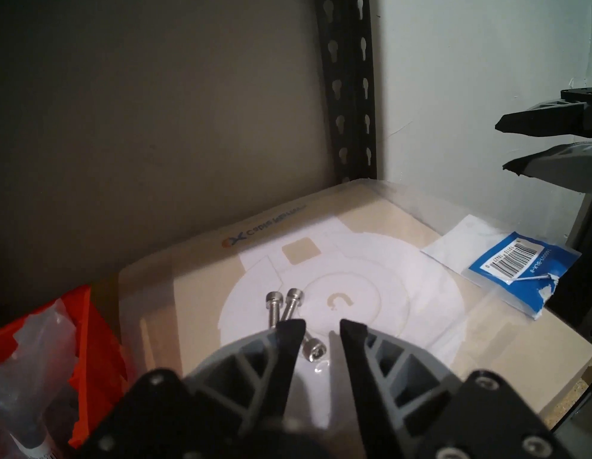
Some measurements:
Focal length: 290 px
- Find the real distance, not the image one, between the flat tan box at pixel (501, 349) and the red case at pixel (96, 337). Use cm. Return JSON.
- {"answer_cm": 20.2}
- Q: distance between the spot at (65, 177) and the spot at (89, 78)? Use cm. Return JSON.
- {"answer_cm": 9.2}
- please estimate depth for the flat tan box at pixel (501, 349)
Use cm. Return JSON.
- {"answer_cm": 11.5}
- what is distance of the red case at pixel (96, 337) to the camera
Use cm. Return JSON.
- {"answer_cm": 14.3}
- So how far away from us is the spot at (50, 289) in this picture? Use cm. Return JSON.
- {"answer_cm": 28.9}
- The spot at (447, 361) is how far from the camera? Use cm. Return JSON.
- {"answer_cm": 11.7}
- How far does the camera sit from the spot at (321, 44)? Use cm. Return JSON.
- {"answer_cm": 28.0}
